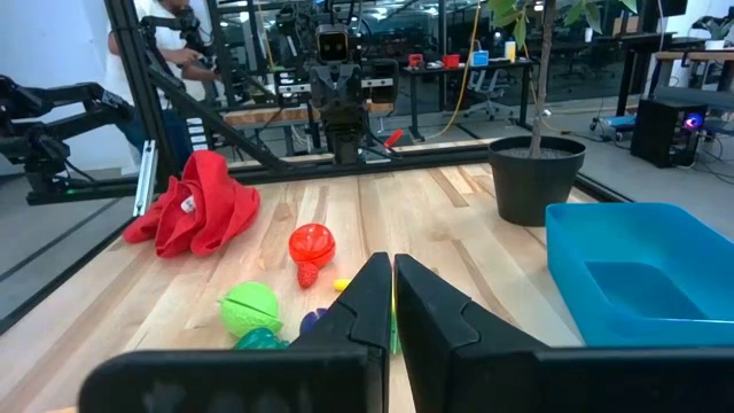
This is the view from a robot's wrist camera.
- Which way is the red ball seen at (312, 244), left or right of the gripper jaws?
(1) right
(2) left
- (2) left
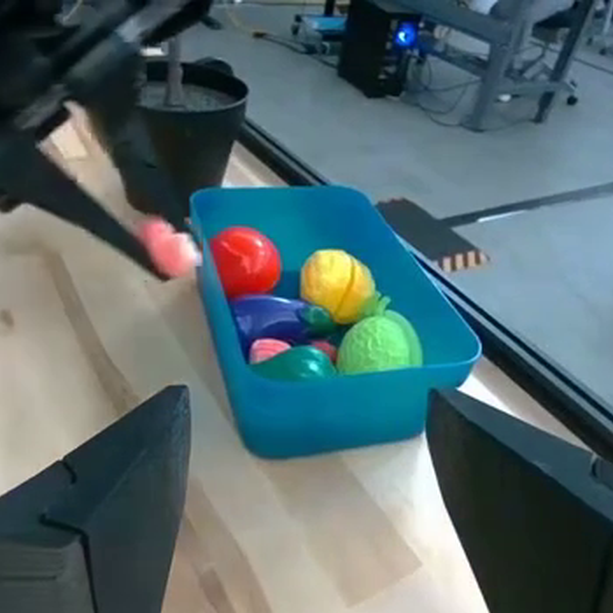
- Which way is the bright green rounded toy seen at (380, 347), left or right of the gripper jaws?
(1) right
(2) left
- (1) right
